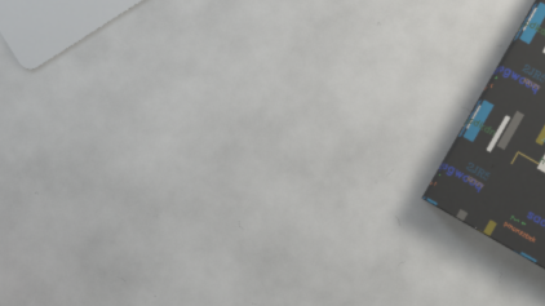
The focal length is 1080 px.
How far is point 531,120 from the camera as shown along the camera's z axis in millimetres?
848

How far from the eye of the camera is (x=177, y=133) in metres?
0.881

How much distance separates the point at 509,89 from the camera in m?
0.849

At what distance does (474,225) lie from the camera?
84.7 centimetres

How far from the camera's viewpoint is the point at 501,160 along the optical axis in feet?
2.781

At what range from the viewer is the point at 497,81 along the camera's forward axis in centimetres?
84.9

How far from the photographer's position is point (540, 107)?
0.848m

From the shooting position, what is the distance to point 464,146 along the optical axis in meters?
0.848
